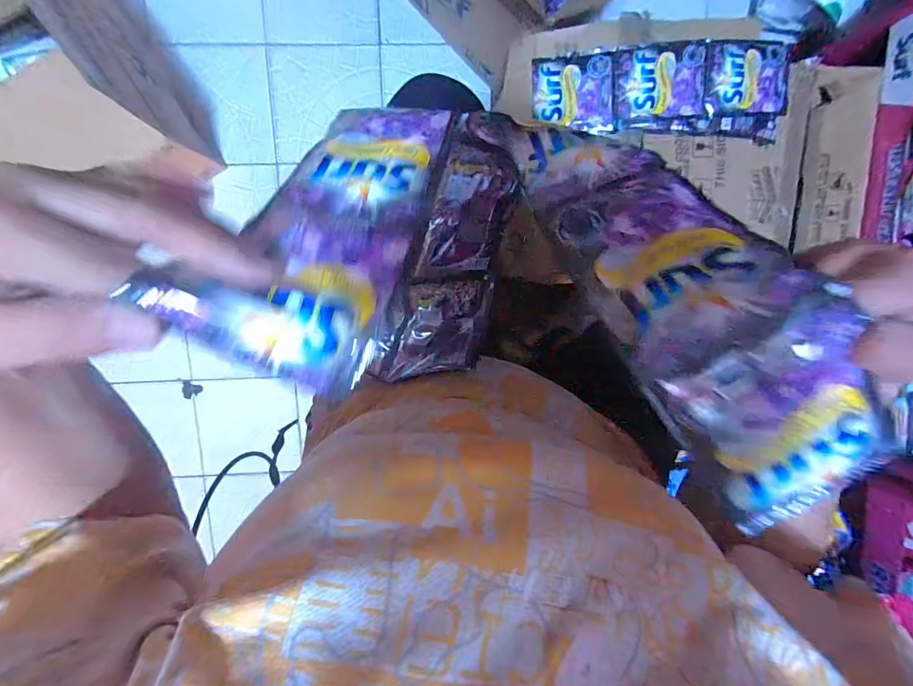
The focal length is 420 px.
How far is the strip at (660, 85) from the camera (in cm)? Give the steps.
Edge pixels: (532, 91), (788, 91)
Real span ≈ 32.2 cm
Span in pixels = 788 − 532 = 256 px
Distance = focal length × real span / span in pixels = 420 × 32.2 / 256 = 52.8 cm
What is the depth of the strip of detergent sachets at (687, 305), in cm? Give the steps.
Edge pixels: (507, 121), (784, 519)
Real span ≈ 24.5 cm
Span in pixels = √((784 − 507)² + (519 − 121)²) = 485 px
Distance = focal length × real span / span in pixels = 420 × 24.5 / 485 = 21.2 cm
